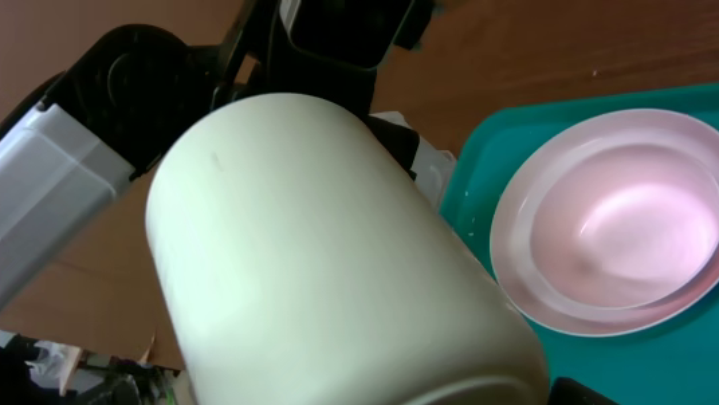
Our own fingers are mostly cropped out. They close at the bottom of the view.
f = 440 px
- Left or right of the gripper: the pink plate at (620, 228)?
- Right
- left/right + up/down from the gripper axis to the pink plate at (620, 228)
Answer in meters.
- Right 0.212 m, then down 0.058 m
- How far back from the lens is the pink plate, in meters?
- 0.330 m
